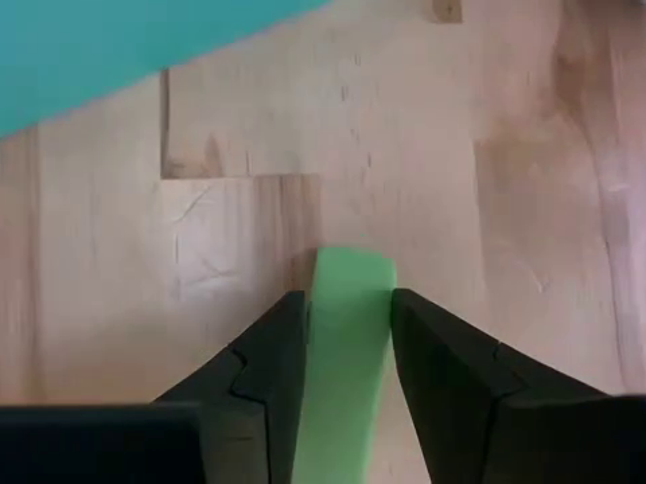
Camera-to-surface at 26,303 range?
0.115 meters.
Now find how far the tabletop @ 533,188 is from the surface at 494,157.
0.015 meters.
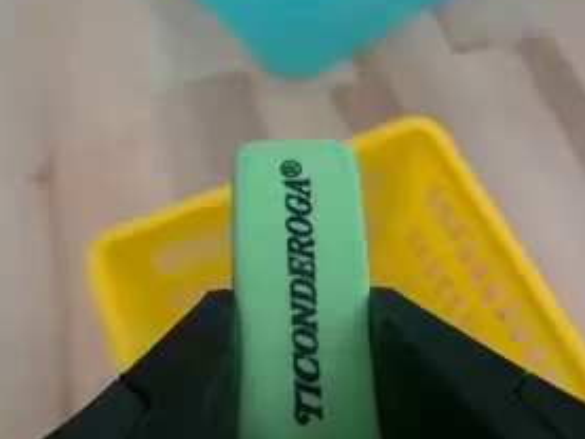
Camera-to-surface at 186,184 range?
0.270 meters.
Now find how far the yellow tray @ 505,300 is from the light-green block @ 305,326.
0.116 meters.
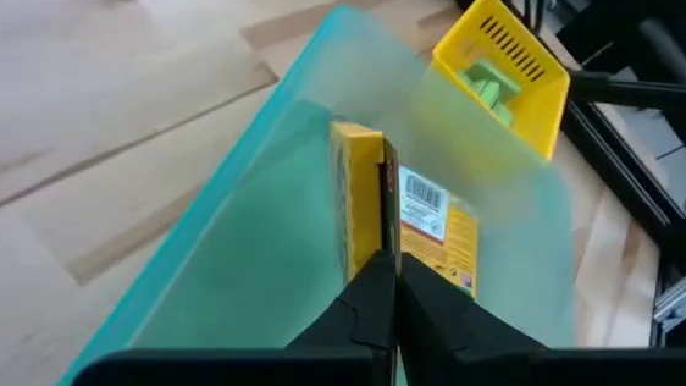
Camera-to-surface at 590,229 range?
0.371 meters.
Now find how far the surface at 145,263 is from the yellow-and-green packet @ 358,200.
0.118 meters.
